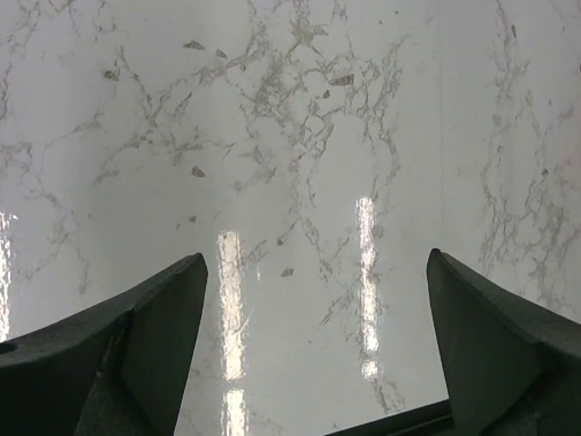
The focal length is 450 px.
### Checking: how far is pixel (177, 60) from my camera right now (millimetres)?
321 mm from the camera.

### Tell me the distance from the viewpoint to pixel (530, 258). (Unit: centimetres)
I'd say 49.1 cm.

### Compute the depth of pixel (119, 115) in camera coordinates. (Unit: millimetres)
306 mm.

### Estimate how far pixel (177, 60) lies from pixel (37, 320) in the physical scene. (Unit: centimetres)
~19.4 cm

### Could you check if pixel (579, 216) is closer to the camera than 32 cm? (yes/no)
no

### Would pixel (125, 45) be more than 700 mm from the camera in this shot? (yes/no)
no

